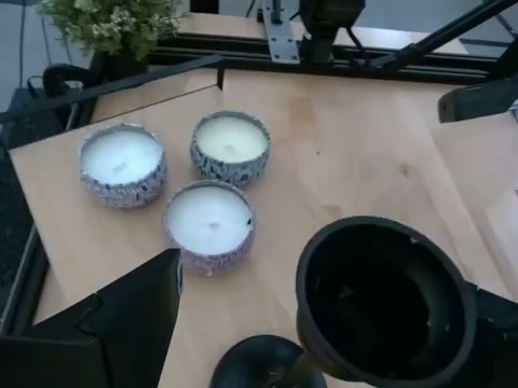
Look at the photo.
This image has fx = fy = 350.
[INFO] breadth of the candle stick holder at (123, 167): 6 cm
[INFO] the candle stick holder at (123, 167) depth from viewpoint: 24 cm
